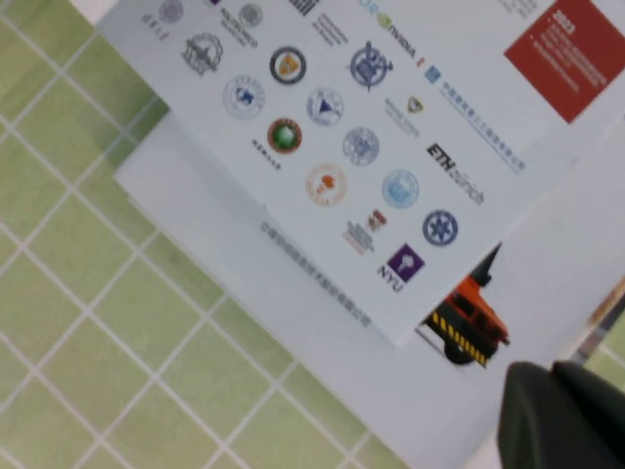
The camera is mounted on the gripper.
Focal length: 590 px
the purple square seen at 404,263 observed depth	28.7 cm.
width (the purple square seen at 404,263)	1.3 cm.
